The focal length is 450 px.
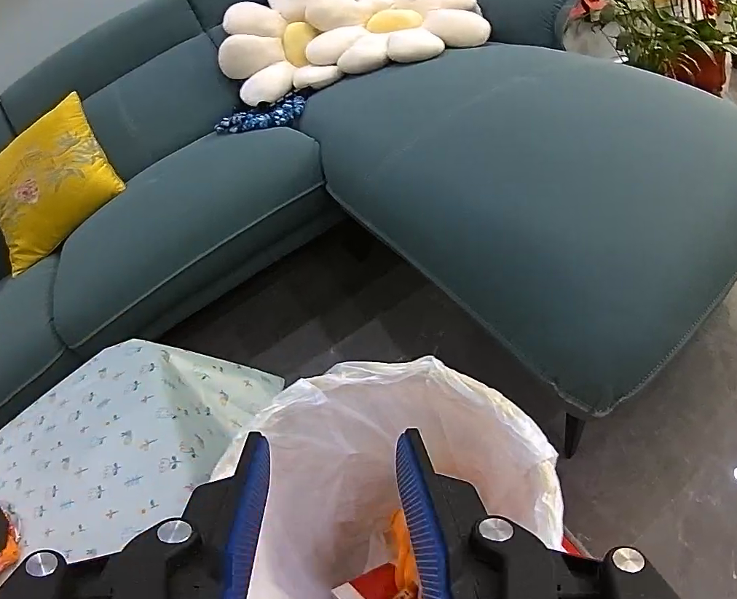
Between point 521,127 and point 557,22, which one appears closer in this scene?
point 521,127

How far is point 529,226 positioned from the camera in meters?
0.53

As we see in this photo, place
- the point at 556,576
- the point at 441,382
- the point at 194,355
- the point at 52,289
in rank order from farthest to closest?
the point at 52,289
the point at 194,355
the point at 441,382
the point at 556,576

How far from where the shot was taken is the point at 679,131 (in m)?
0.58

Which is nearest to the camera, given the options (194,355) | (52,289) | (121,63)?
(194,355)

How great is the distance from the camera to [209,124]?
1.24 meters

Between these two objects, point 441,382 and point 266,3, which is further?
point 266,3

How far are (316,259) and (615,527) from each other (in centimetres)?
101.3

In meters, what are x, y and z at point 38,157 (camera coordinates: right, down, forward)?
(-0.917, -0.427, 0.987)

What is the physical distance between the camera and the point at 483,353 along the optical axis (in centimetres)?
90.3

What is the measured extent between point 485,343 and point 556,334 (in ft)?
1.49

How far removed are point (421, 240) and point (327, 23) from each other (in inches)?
38.11

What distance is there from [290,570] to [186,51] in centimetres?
146.7

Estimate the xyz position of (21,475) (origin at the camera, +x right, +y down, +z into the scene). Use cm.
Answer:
(-43.1, 21.3, 40.8)

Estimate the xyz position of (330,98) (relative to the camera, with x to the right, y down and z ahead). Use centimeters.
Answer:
(-8.6, -50.8, 105.7)

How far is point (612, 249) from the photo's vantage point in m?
0.47

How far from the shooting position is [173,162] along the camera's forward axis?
1.08 meters

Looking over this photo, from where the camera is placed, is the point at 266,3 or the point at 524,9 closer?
the point at 524,9

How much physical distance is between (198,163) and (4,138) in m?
0.80

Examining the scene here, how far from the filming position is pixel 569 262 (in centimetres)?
47.7

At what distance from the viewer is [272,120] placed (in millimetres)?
1054

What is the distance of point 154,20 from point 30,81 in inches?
18.13

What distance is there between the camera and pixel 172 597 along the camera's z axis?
61 mm
